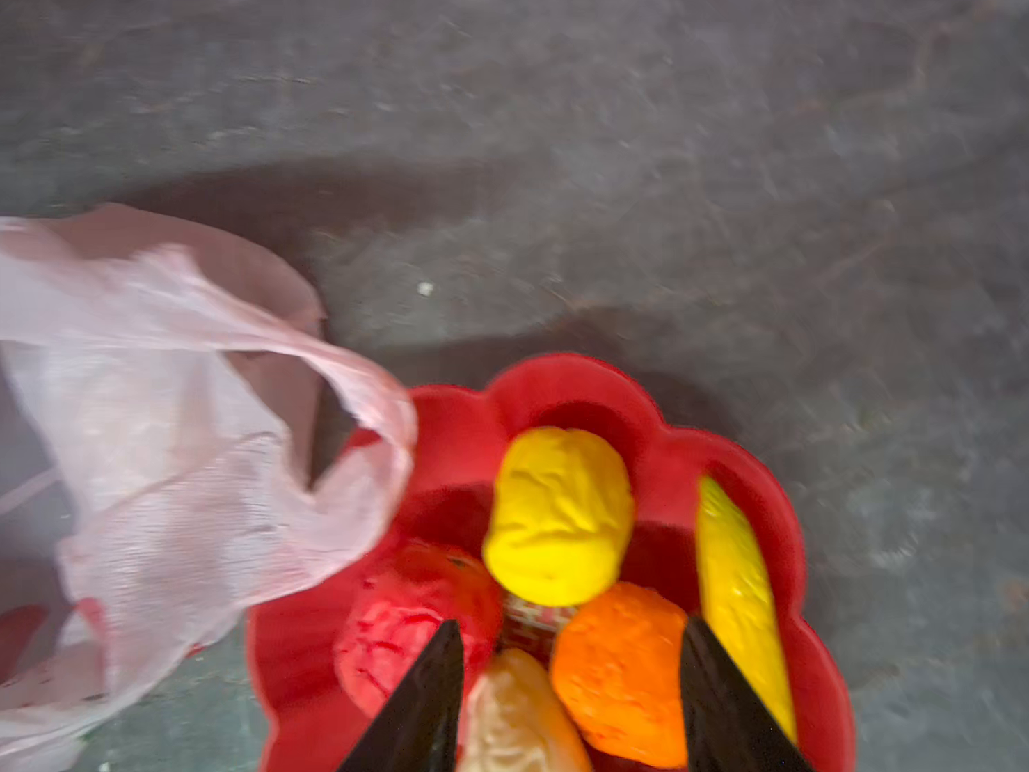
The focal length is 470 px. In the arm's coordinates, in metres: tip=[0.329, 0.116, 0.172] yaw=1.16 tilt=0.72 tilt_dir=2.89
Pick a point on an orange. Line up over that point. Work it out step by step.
Orange: at (621, 642)
Spot straight below the gripper: (591, 579)
Error right in the image ≈ 0.011 m
Error up in the image ≈ -0.023 m
Image right, in the arm's axes = (cos(yaw), sin(yaw)) = (cos(1.16), sin(1.16)) = (0.399, 0.917)
Image up, in the arm's axes = (-sin(yaw), cos(yaw)) = (-0.917, 0.399)
Move = error right · image right + error up · image up = 0.011 · (0.399, 0.917) + (-0.023) · (-0.917, 0.399) = (0.025, 0.001) m
Target = tip + move = (0.329, 0.116) + (0.025, 0.001) = (0.354, 0.117) m
Length of the move = √(0.025² + 0.001²) = 0.025 m
Already lined up (within 0.02 m)? 0.025 ≥ 0.02, so no
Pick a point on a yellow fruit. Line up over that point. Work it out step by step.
Yellow fruit: at (561, 523)
Spot straight below the gripper: (591, 579)
Error right in the image ≈ -0.012 m
Error up in the image ≈ 0.021 m
Image right, in the arm's axes = (cos(yaw), sin(yaw)) = (cos(1.16), sin(1.16)) = (0.399, 0.917)
Image up, in the arm's axes = (-sin(yaw), cos(yaw)) = (-0.917, 0.399)
Move = error right · image right + error up · image up = -0.012 · (0.399, 0.917) + 0.021 · (-0.917, 0.399) = (-0.024, -0.003) m
Target = tip + move = (0.329, 0.116) + (-0.024, -0.003) = (0.305, 0.113) m
Length of the move = √((-0.024)² + (-0.003)²) = 0.024 m
Already lined up (within 0.02 m)? 0.024 ≥ 0.02, so no
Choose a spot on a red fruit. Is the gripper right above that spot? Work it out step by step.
Red fruit: at (431, 584)
Spot straight below the gripper: (591, 579)
Error right in the image ≈ -0.066 m
Error up in the image ≈ -0.003 m
Image right, in the arm's axes = (cos(yaw), sin(yaw)) = (cos(1.16), sin(1.16)) = (0.399, 0.917)
Image up, in the arm's axes = (-sin(yaw), cos(yaw)) = (-0.917, 0.399)
Move = error right · image right + error up · image up = -0.066 · (0.399, 0.917) + (-0.003) · (-0.917, 0.399) = (-0.024, -0.062) m
Target = tip + move = (0.329, 0.116) + (-0.024, -0.062) = (0.305, 0.054) m
Length of the move = √((-0.024)² + (-0.062)²) = 0.066 m
Lined up (within 0.02 m)? 0.066 ≥ 0.02, so no
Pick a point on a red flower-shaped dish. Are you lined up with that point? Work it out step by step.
Red flower-shaped dish: at (561, 390)
Spot straight below the gripper: (591, 579)
Error right in the image ≈ -0.015 m
Error up in the image ≈ 0.077 m
Image right, in the arm's axes = (cos(yaw), sin(yaw)) = (cos(1.16), sin(1.16)) = (0.399, 0.917)
Image up, in the arm's axes = (-sin(yaw), cos(yaw)) = (-0.917, 0.399)
Move = error right · image right + error up · image up = -0.015 · (0.399, 0.917) + 0.077 · (-0.917, 0.399) = (-0.077, 0.017) m
Target = tip + move = (0.329, 0.116) + (-0.077, 0.017) = (0.252, 0.133) m
Length of the move = √((-0.077)² + 0.017²) = 0.079 m
Lined up (within 0.02 m)? 0.079 ≥ 0.02, so no
